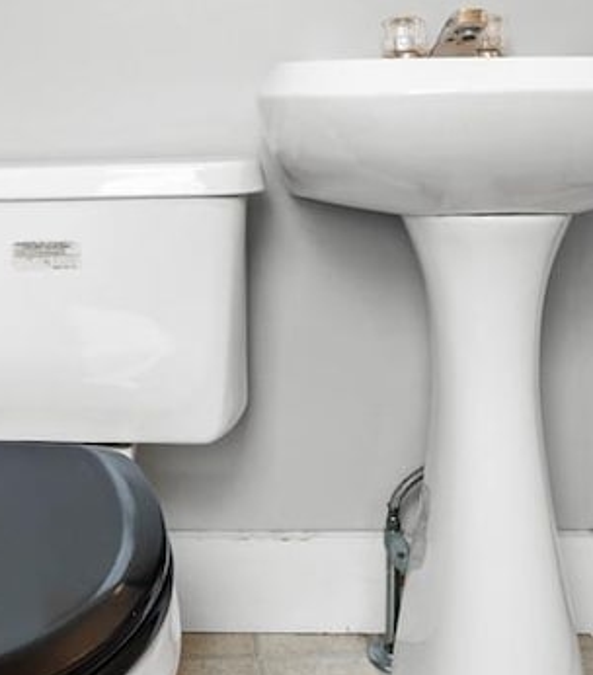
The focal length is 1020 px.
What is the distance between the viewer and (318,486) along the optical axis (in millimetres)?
1425

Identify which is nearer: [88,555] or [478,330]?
[88,555]

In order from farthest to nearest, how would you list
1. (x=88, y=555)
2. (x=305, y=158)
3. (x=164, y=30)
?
(x=164, y=30), (x=305, y=158), (x=88, y=555)

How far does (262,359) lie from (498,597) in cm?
46

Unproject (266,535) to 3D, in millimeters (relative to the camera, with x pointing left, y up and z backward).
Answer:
(42, -267, -1430)

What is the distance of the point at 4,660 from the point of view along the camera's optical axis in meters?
0.67

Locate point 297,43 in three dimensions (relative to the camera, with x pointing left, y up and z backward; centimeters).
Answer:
(0, 39, -132)

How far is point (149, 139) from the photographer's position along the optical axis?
4.36 ft

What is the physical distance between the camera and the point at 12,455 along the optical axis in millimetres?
976

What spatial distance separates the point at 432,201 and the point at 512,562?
1.27 ft

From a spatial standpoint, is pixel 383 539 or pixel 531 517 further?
pixel 383 539

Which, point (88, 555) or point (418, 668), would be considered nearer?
point (88, 555)

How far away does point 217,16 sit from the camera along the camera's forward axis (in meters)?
1.31

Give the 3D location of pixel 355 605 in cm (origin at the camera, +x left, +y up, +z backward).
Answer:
(-8, -36, -144)

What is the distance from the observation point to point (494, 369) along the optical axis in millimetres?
1102

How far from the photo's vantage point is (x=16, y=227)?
3.77 ft

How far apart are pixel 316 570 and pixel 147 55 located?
0.73 metres

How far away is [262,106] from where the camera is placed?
1.08 metres

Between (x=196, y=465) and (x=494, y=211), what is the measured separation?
58 cm

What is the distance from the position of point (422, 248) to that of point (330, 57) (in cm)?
34

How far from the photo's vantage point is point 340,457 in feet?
4.66

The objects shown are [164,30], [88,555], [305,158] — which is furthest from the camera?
[164,30]

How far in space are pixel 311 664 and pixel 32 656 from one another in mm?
766
